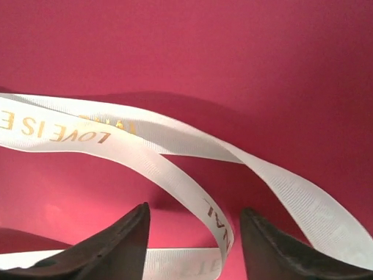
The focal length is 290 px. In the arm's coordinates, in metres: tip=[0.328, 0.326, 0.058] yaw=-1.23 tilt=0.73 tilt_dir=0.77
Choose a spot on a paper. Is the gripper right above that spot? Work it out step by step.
Paper: at (180, 140)
Spot straight below the gripper: (194, 212)
Error right in the image ≈ -0.006 m
Error up in the image ≈ 0.038 m
Image right, in the arm's axes = (cos(yaw), sin(yaw)) = (cos(-1.23), sin(-1.23)) = (0.334, -0.942)
Image up, in the arm's axes = (-sin(yaw), cos(yaw)) = (0.942, 0.334)
Move = error right × image right + error up × image up = -0.006 × (0.334, -0.942) + 0.038 × (0.942, 0.334) = (0.034, 0.018) m
New position = tip + move = (0.328, 0.326) + (0.034, 0.018) = (0.362, 0.344) m
Length of the move = √(0.034² + 0.018²) = 0.038 m
Lined up (within 0.02 m)? 0.038 ≥ 0.02, so no
